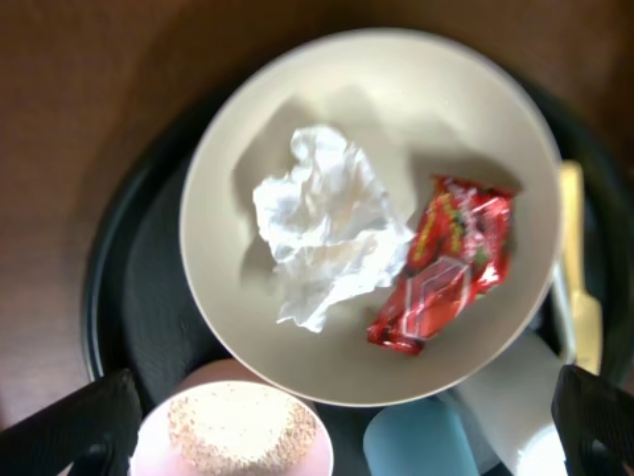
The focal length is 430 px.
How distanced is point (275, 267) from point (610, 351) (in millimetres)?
252

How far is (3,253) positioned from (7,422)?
123mm

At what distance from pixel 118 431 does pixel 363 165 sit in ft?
0.624

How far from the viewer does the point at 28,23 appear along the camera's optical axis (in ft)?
0.793

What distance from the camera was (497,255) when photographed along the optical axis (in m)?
0.246

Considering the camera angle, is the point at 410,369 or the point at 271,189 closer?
the point at 271,189

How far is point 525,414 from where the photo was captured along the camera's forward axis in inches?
9.21

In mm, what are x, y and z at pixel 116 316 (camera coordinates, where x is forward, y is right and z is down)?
(282, -126, 50)

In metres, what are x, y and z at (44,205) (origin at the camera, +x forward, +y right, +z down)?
(0.269, -0.163, -0.019)

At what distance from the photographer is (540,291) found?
0.767 ft

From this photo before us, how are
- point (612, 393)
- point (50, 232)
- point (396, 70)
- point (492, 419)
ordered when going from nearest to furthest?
point (612, 393)
point (396, 70)
point (492, 419)
point (50, 232)

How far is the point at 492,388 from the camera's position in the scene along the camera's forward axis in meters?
0.261

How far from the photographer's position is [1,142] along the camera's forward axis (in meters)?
0.258

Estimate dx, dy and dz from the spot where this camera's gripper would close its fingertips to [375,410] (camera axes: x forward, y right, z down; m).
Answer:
(0.218, 0.037, 0.093)

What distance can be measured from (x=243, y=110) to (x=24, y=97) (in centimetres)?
13.4

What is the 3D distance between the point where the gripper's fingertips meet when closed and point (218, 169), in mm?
164

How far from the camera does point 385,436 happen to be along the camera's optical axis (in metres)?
0.301

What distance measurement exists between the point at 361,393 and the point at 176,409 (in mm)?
124

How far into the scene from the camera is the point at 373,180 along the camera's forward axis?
256mm

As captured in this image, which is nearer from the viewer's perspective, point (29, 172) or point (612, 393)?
point (612, 393)

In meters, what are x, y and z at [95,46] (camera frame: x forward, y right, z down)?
(0.245, -0.122, -0.106)

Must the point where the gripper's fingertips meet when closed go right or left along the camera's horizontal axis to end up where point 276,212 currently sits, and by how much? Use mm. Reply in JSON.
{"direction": "left", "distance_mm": 28}

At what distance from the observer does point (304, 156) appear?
23.9cm

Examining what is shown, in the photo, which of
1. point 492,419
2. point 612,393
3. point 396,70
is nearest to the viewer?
point 612,393

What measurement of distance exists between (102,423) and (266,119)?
18.1 centimetres

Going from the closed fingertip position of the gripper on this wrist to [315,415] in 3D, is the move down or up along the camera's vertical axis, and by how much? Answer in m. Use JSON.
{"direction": "down", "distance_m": 0.077}

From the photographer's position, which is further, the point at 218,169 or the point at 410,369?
the point at 410,369
